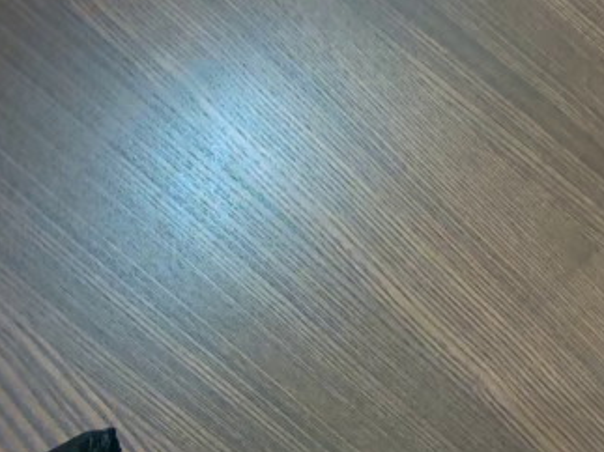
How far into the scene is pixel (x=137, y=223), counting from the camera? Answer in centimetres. It's about 30.9 centimetres away.
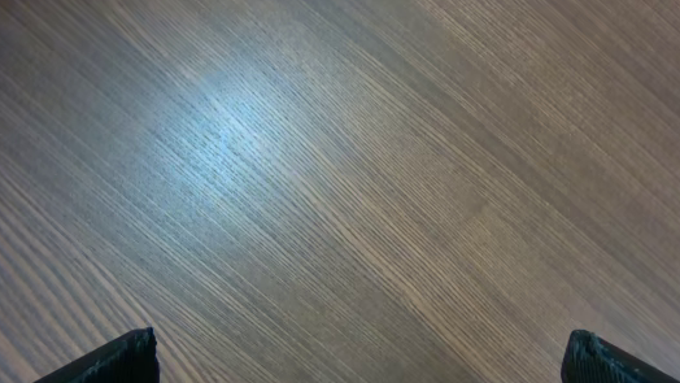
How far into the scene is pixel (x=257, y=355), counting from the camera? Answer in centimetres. It's about 28.1 centimetres away.
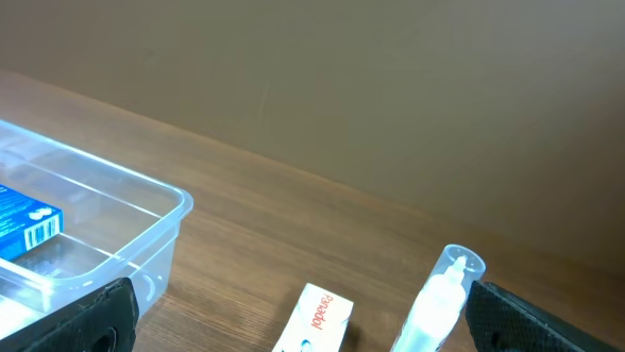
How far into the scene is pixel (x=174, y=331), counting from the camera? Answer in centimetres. It's about 29.2 centimetres away.
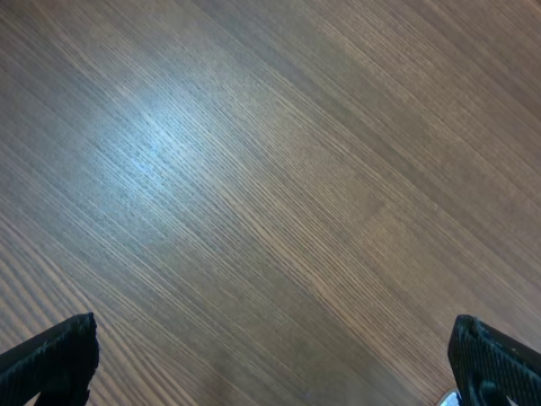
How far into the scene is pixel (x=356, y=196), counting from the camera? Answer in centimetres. It's about 31.8 centimetres away.
